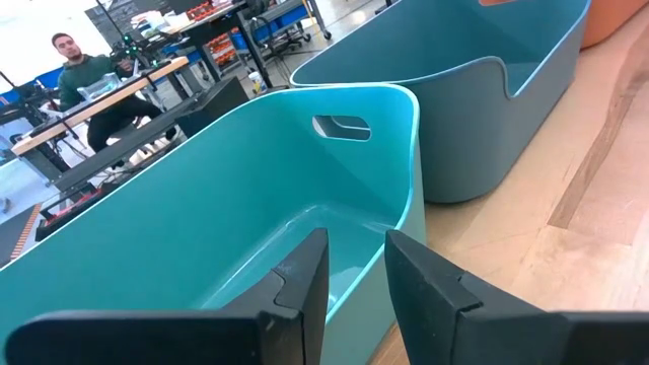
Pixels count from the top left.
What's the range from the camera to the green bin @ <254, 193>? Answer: approx. 301 mm
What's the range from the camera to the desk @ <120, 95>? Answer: approx. 1781 mm
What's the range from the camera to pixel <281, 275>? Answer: approx. 72 mm
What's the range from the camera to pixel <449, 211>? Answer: approx. 260 mm
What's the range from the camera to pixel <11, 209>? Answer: approx. 3598 mm
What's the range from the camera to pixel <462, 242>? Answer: approx. 234 mm
